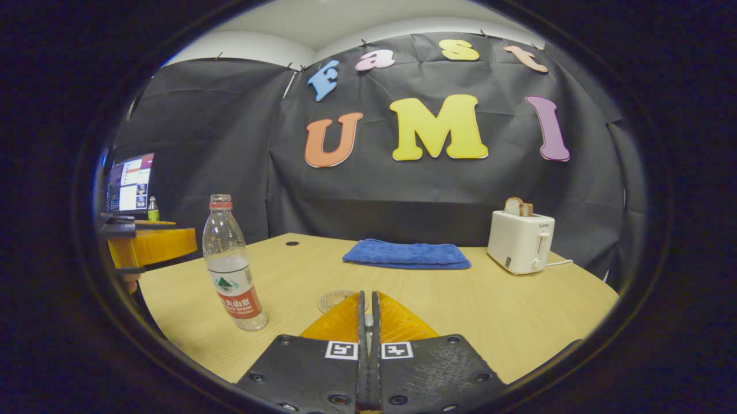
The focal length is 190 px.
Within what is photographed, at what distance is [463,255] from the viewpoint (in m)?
0.516

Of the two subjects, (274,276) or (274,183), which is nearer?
(274,276)

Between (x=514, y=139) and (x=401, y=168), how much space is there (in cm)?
46.3

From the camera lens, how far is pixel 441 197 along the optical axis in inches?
25.10

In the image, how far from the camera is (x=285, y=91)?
80.8cm

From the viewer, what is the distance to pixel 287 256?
0.596m

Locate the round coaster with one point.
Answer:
(334, 300)

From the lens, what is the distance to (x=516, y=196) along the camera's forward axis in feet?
1.636

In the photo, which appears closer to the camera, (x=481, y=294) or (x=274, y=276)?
(x=481, y=294)

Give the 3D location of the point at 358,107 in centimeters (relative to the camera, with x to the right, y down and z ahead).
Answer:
(-2.6, -60.9, 72.0)

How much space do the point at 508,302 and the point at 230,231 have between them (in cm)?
47.4

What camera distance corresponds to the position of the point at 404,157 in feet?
2.216

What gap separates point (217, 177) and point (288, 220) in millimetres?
516

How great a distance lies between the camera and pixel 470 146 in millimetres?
542

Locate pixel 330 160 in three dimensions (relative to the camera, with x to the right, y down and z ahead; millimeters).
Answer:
(-154, -323, 800)

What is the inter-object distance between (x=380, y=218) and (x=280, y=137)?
0.706 m

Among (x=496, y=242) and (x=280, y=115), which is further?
(x=280, y=115)

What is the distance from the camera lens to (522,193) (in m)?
0.484
